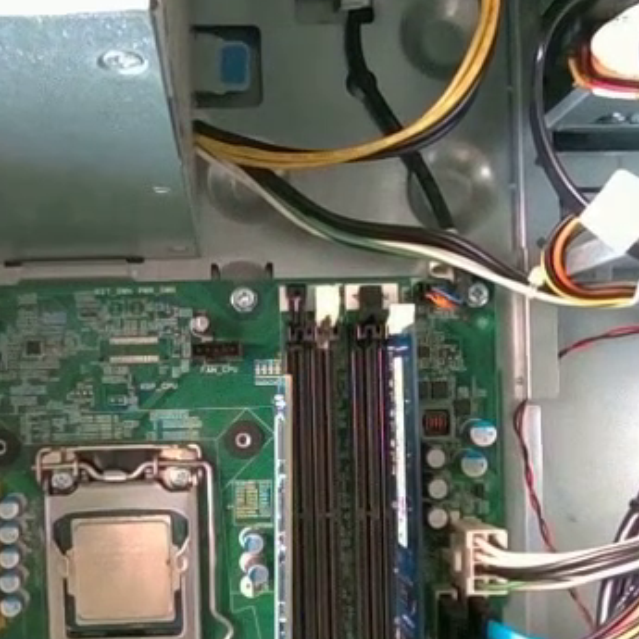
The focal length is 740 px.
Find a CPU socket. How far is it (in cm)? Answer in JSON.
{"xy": [130, 528], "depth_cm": 22.2}
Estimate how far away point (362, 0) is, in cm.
23.2
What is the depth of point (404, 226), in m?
0.227
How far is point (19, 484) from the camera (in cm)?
22.5
